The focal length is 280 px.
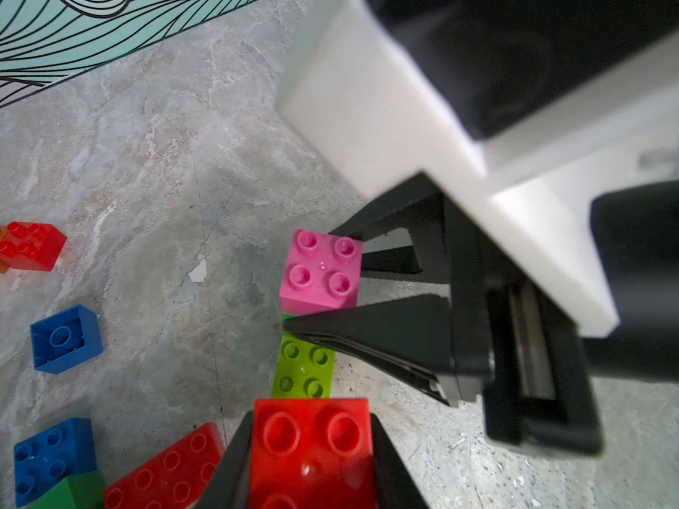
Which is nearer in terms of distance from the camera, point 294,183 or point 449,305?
point 449,305

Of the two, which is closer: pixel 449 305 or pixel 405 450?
pixel 449 305

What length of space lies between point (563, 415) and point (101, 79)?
48.8 centimetres

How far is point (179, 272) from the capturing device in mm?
228

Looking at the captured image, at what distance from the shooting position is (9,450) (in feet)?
0.517

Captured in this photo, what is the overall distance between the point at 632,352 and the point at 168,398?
23.2 cm

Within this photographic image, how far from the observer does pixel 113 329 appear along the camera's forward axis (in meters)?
0.200

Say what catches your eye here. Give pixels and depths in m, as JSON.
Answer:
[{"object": "pink brick", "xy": [321, 272], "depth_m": 0.123}, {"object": "lime brick", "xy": [303, 369], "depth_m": 0.147}, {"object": "red brick", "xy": [312, 454], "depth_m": 0.075}]

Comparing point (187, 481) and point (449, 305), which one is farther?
point (187, 481)

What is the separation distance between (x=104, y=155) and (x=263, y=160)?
0.536 feet

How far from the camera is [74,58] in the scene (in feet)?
1.117

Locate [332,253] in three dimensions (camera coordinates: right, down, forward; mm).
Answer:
(-4, 0, 127)

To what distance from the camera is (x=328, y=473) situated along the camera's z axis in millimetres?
74

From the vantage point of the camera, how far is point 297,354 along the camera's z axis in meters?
0.151

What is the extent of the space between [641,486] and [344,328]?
25.0cm

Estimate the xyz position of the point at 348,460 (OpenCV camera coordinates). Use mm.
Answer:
(2, 52, 76)

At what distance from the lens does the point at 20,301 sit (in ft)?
0.646

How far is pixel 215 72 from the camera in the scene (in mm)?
351
